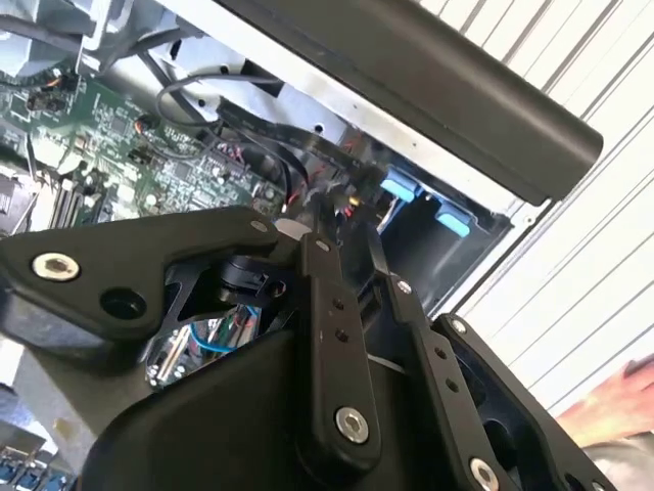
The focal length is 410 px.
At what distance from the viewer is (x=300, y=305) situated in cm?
9.6

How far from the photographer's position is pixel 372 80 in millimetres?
155

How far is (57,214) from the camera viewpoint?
0.35m

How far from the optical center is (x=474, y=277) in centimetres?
19.3

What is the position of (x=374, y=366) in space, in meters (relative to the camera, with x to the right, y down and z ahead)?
(0.011, 0.028, 0.092)

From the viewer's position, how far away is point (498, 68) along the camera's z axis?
0.516 feet

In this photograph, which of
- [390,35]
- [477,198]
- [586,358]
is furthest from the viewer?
[586,358]

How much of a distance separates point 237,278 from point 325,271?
0.02 meters

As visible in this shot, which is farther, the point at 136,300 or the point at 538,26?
the point at 538,26

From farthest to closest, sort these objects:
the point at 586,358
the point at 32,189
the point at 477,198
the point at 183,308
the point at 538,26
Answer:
the point at 586,358
the point at 32,189
the point at 538,26
the point at 477,198
the point at 183,308

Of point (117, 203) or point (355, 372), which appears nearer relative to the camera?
point (355, 372)

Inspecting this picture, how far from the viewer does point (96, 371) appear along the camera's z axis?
0.07m

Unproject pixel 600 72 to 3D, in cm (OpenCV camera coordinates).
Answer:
(19.8, -12.4, 28.9)

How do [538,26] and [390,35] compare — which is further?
[538,26]

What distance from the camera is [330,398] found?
0.07 m

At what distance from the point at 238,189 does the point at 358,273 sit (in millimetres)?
220

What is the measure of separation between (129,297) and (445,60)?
0.14 metres

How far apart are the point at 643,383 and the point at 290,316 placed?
0.62m

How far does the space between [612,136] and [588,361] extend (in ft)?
0.76

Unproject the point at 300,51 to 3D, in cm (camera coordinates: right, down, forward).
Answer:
(-0.9, -7.3, 15.3)

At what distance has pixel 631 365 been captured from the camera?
1.700ft

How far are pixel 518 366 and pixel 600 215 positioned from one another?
0.568 feet

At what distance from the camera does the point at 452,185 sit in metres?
0.17
